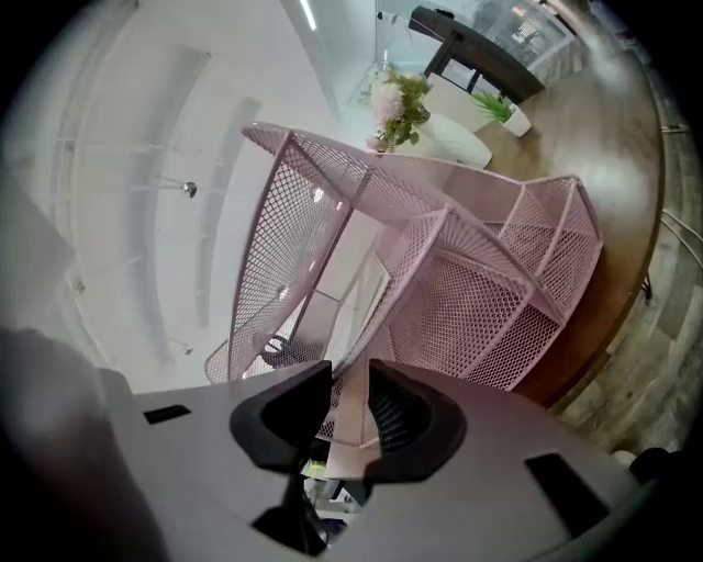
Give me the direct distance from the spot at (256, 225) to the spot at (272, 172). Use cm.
~2.8 cm.
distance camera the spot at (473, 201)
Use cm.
~19.1 cm.
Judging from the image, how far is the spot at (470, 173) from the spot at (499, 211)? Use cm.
~8.0 cm.
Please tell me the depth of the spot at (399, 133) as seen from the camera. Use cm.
~29.6 cm.
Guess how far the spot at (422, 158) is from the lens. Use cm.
~16.6 cm.
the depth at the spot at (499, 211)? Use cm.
~16.8 cm.
